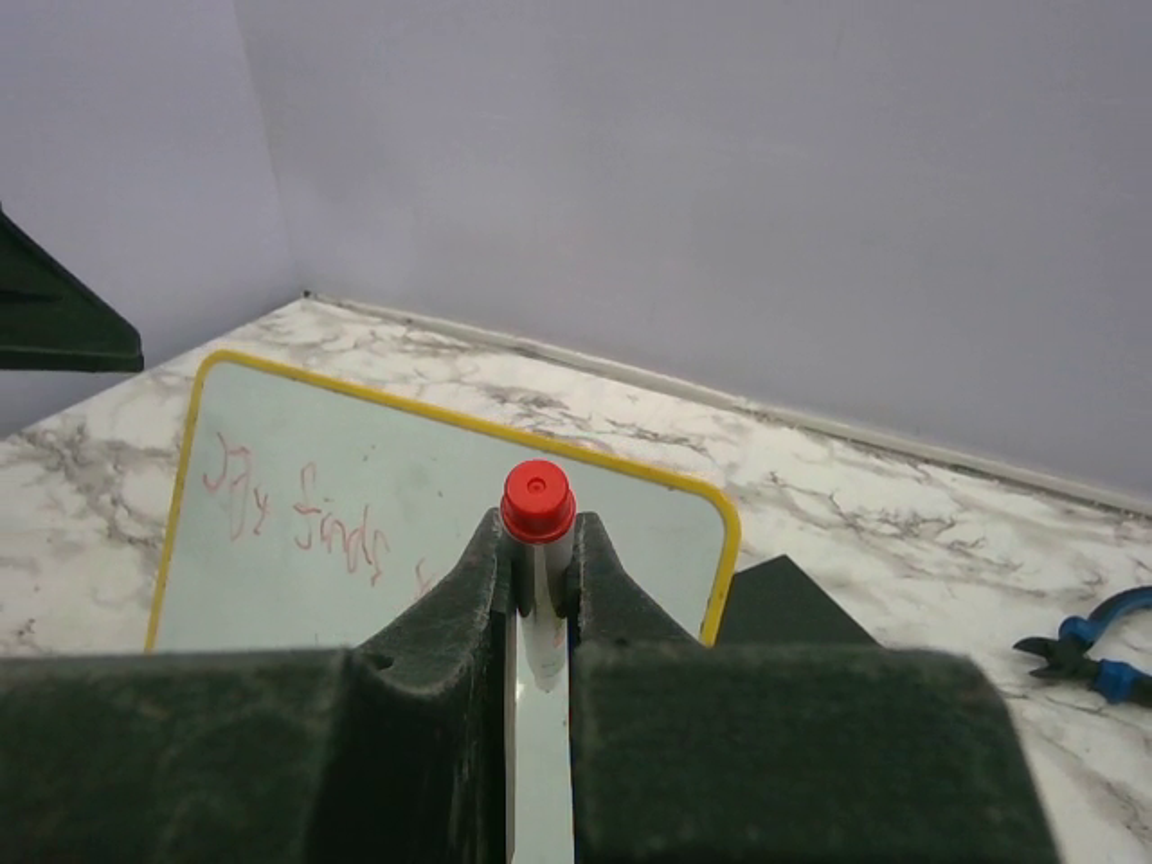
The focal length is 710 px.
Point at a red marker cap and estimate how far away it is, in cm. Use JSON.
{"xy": [537, 504], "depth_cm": 9.8}
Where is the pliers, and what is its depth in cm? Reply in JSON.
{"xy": [1113, 679], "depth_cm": 41.9}
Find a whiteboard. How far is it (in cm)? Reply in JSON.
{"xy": [330, 495], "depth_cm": 34.3}
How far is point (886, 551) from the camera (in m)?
0.533
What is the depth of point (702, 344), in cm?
72.4
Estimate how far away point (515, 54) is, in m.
0.662
